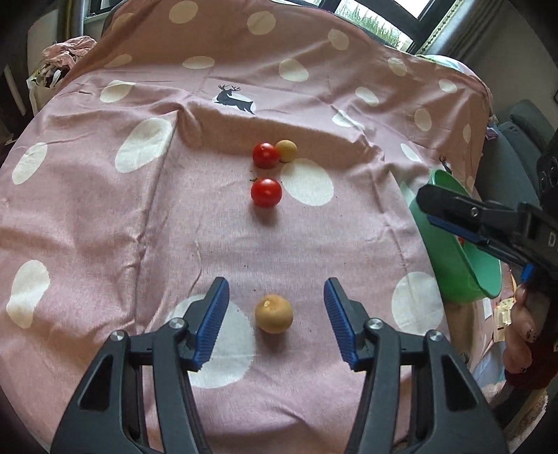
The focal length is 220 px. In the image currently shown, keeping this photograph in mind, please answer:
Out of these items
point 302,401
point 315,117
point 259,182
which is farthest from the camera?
point 315,117

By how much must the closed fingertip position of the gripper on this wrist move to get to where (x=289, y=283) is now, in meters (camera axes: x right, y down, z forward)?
(0.008, 0.009, 0.038)

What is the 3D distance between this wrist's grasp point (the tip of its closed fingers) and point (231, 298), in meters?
0.042

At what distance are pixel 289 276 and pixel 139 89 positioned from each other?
1.040ft

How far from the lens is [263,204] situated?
19.0cm

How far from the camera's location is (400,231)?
21.4 centimetres

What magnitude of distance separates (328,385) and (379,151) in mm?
292

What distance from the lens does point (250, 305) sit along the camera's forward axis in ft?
0.489

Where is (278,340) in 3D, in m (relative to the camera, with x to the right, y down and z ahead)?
(-0.001, 0.082, 0.141)

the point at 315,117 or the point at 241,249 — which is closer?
the point at 241,249

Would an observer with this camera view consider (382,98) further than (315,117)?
Yes

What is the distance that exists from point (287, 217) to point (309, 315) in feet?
0.302

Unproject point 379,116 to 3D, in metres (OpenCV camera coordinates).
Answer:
(0.237, -0.265, 0.417)

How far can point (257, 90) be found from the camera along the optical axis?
30.5 cm

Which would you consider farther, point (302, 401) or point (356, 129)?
point (356, 129)

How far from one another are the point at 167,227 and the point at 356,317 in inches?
5.78

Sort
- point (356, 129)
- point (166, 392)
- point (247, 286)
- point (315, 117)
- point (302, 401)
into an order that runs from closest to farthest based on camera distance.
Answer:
point (166, 392)
point (302, 401)
point (247, 286)
point (356, 129)
point (315, 117)

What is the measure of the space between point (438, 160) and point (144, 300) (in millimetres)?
677

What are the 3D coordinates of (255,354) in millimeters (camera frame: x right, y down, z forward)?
(-17, 88, 131)

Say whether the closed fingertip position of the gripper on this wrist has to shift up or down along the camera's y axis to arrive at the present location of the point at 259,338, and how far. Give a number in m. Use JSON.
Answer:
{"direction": "down", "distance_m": 0.044}

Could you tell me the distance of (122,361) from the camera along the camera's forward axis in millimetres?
50

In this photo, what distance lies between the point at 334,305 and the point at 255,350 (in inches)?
2.91

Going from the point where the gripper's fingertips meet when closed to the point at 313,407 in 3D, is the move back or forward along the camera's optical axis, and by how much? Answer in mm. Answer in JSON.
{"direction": "back", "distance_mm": 33}

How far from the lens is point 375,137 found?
13.99 inches

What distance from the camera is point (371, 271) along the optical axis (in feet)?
0.643

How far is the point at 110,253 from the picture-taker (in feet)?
0.360

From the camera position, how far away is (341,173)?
0.263 m
